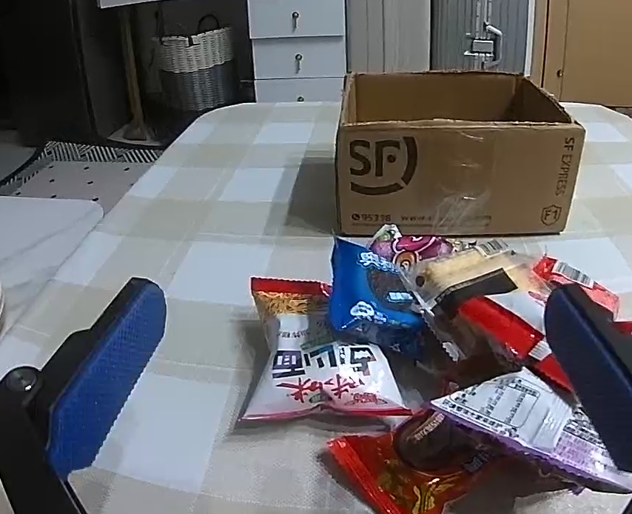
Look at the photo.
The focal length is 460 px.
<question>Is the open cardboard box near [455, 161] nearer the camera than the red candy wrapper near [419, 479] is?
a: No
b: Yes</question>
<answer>a</answer>
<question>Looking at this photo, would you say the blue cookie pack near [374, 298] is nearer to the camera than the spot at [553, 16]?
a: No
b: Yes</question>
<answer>b</answer>
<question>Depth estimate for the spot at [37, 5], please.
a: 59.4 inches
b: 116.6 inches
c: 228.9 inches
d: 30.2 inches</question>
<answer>a</answer>
